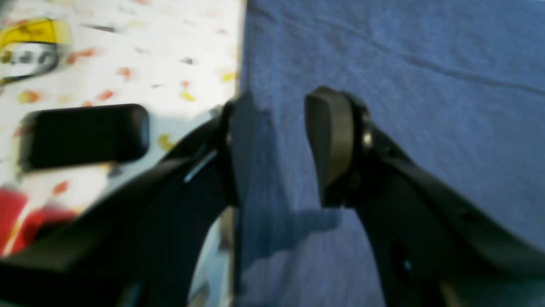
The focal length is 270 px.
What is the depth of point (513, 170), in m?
0.209
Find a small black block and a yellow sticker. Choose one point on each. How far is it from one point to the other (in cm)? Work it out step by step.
Small black block: at (83, 134), depth ≈ 17.5 cm
Yellow sticker: at (26, 50), depth ≈ 19.1 cm
Offset in the image plane ≈ 8.1 cm
Depth offset = 19.1 - 17.5 = 1.6 cm
Total distance = √(offset in the image plane² + depth offset²) = √(8.1² + 1.6²) = 8.3 cm
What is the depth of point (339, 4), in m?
0.241
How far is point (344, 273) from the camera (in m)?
0.174
